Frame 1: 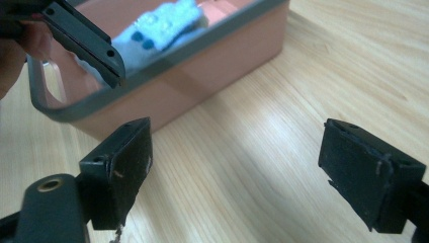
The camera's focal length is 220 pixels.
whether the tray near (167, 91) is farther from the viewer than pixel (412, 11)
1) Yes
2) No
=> 2
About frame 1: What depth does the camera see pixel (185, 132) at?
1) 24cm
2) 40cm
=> 1
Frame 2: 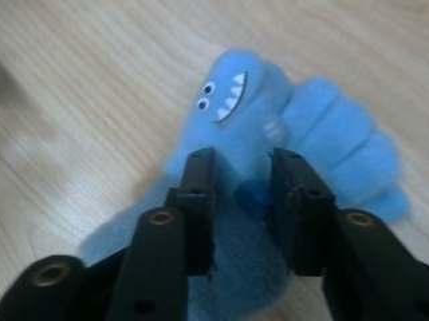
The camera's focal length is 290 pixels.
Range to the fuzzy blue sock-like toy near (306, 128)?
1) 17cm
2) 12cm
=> 2
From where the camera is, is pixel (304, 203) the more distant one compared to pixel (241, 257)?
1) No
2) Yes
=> 1
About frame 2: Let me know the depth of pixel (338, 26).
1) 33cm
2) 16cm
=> 2
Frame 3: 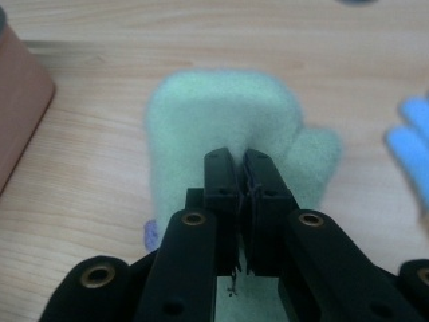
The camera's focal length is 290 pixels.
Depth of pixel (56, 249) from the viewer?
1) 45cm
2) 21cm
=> 2
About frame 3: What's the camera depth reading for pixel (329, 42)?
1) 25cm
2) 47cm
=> 1
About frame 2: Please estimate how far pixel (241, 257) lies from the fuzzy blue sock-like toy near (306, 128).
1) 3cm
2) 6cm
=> 2
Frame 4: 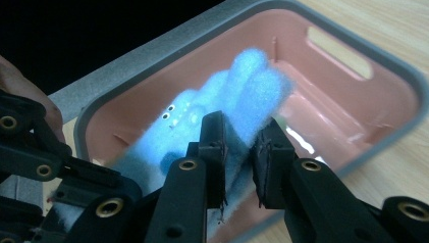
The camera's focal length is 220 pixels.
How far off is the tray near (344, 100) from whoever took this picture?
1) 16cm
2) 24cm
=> 2
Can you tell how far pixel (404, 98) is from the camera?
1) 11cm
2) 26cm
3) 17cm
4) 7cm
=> 3
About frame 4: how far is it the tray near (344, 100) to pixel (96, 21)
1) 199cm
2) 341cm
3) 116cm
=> 3
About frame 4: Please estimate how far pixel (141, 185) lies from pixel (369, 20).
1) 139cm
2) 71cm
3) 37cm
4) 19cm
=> 3
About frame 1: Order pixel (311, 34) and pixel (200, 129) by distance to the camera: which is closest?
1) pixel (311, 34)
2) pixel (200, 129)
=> 2
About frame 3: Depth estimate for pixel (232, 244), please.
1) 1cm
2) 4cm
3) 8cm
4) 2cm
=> 3
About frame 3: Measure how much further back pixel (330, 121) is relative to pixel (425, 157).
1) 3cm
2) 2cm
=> 1
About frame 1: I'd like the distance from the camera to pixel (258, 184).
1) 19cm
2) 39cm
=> 1
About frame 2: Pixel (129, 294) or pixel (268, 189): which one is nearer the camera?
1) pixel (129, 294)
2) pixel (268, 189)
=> 1
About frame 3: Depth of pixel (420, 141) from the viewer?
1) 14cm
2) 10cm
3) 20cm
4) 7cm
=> 3
